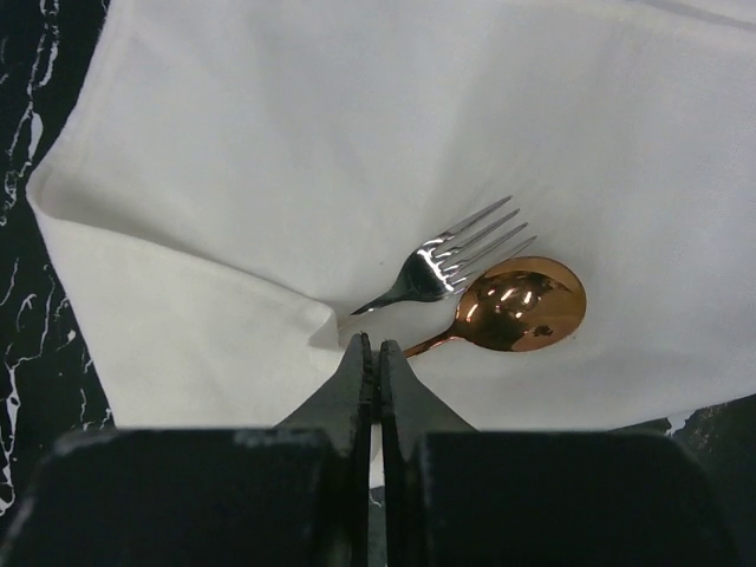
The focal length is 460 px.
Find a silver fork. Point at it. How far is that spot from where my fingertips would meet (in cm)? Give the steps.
Where the fingertips would meet: pixel (377, 349), depth ≈ 14.9 cm
Silver fork: pixel (440, 271), depth ≈ 20.8 cm
Forward = object depth − fingertip depth = 20.8 − 14.9 = 5.9 cm
Right of the fingertips ≈ 2.7 cm
Down from the fingertips ≈ -2.7 cm
Straight-line distance = √(forward² + right² + down²) = √(5.9² + 2.7² + (-2.7)²) = 7.0 cm
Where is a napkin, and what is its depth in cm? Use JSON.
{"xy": [248, 170], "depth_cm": 23.2}
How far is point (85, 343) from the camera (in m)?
0.271
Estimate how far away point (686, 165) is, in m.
0.180
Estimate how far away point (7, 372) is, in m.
0.290
